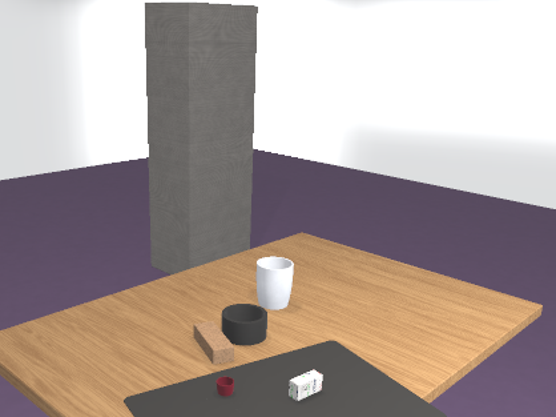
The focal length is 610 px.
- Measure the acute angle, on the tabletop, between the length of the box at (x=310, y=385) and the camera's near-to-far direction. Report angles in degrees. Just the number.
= 47
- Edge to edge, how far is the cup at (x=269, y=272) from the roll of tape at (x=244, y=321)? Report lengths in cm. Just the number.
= 8.2
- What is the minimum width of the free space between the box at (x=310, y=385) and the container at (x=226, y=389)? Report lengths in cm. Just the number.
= 9.2
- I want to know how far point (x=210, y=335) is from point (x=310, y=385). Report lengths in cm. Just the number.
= 23.3
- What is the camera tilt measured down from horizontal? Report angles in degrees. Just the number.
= 16
